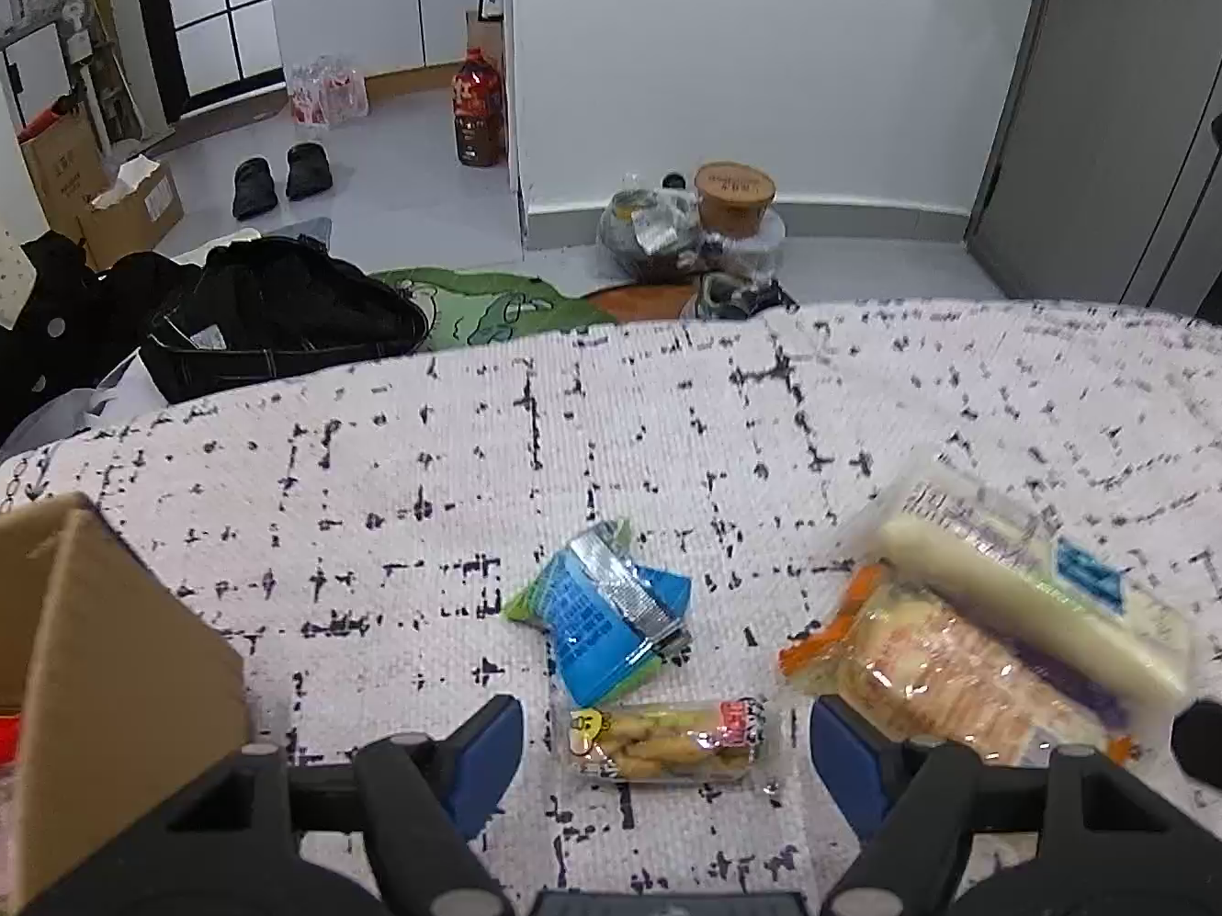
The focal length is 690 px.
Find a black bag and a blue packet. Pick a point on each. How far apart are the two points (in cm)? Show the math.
Black bag: at (269, 307), depth ≈ 74.5 cm
Blue packet: at (611, 614), depth ≈ 18.3 cm
Difference in the image plane ≈ 60.0 cm
Depth difference = 74.5 - 18.3 = 56.2 cm
Distance = √(difference in the image plane² + depth difference²) = √(60.0² + 56.2²) = 82.2 cm
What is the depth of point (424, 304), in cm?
104.6
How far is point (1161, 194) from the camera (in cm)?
74.8
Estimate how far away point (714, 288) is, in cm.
92.5
